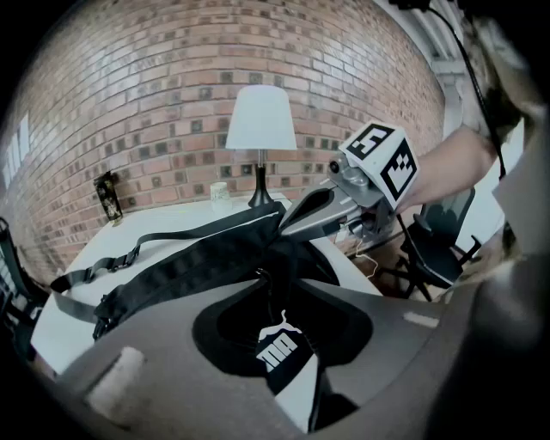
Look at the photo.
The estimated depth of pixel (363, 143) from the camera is 12.1cm.
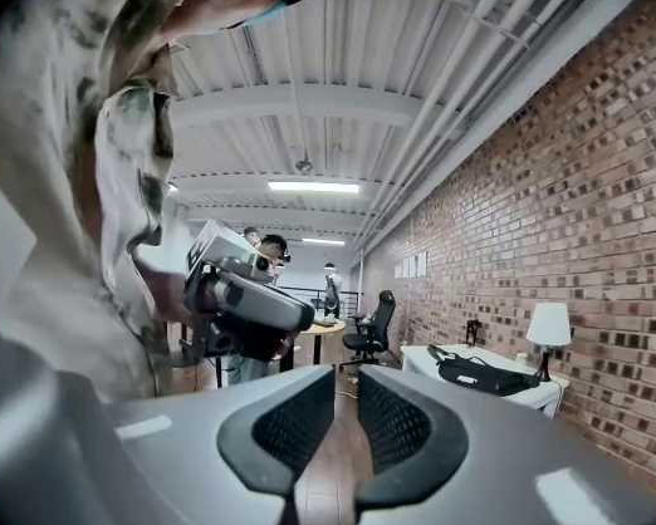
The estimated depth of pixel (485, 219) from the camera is 111.9cm.
